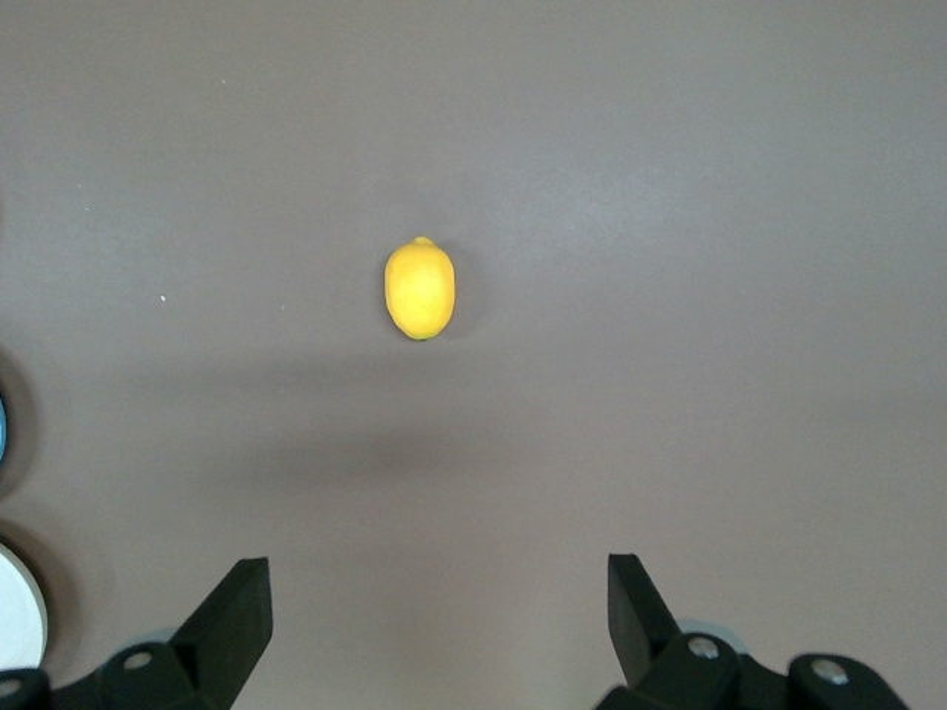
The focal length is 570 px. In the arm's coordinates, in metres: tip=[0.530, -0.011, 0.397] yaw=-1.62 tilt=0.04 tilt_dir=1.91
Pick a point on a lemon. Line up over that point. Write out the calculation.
Lemon: pixel (419, 269)
Spot straight below the gripper: (476, 365)
Gap right in the picture ≈ -0.047 m
Gap up in the picture ≈ 0.092 m
Picture right, in the arm's axes = (cos(yaw), sin(yaw)) = (cos(-1.62), sin(-1.62)) = (-0.049, -0.999)
Picture up, in the arm's axes = (-sin(yaw), cos(yaw)) = (0.999, -0.049)
Move = gap right * picture right + gap up * picture up = -0.047 * (-0.049, -0.999) + 0.092 * (0.999, -0.049) = (0.094, 0.042) m
Target = tip + move = (0.530, -0.011) + (0.094, 0.042) = (0.624, 0.031) m
Length of the move = sqrt(0.094^2 + 0.042^2) = 0.103 m
Already lined up (within 0.02 m)? 0.103 >= 0.02, so no
